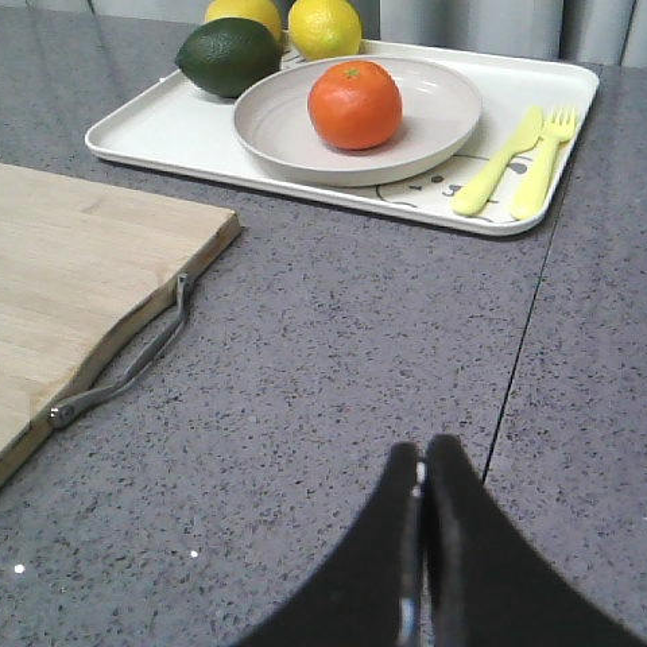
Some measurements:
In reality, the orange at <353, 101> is 6.9 cm wide.
